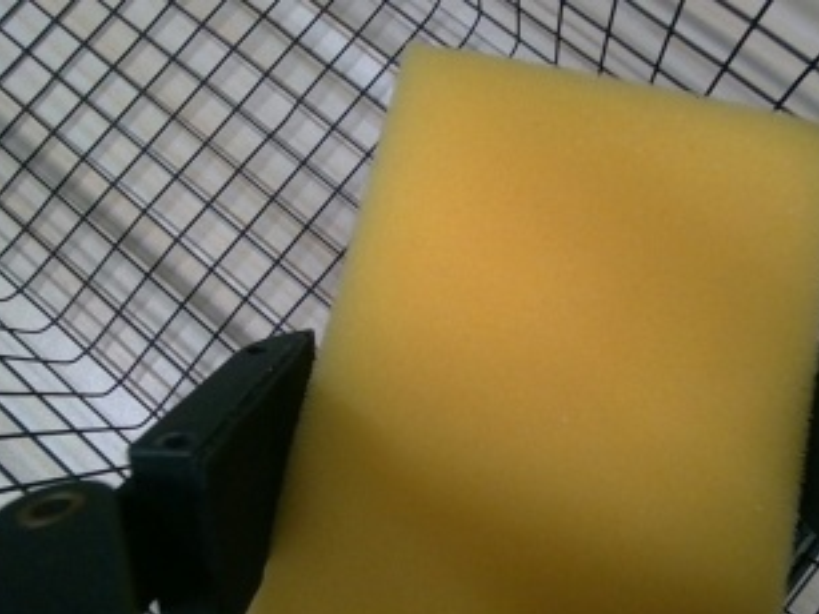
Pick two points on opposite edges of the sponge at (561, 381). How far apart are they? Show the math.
Physical size ≈ 6.7 cm
Opposite edges: (326, 340), (807, 425)
Size in the image = sqrt((807 - 326)^2 + (425 - 340)^2) = 488 px
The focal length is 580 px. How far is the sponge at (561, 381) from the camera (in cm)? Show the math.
Depth = focal length * physical size / size in the image = 580 * 6.7 / 488 = 8.0 cm
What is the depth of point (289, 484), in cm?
7.9
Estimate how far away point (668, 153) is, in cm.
8.1
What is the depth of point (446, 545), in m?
0.077
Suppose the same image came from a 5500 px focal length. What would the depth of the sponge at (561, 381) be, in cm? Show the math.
Depth = focal length * physical size / size in the image = 5500 * 6.7 / 488 = 75.5 cm
